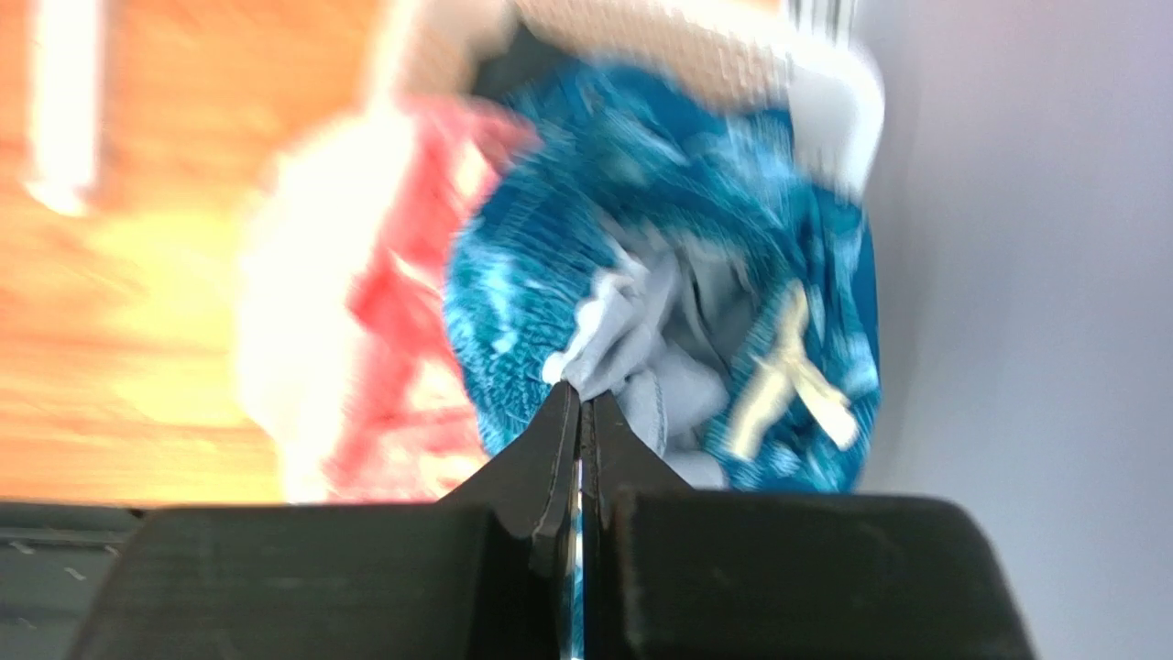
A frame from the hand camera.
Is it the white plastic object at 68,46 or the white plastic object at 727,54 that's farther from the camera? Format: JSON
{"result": "white plastic object at 68,46"}
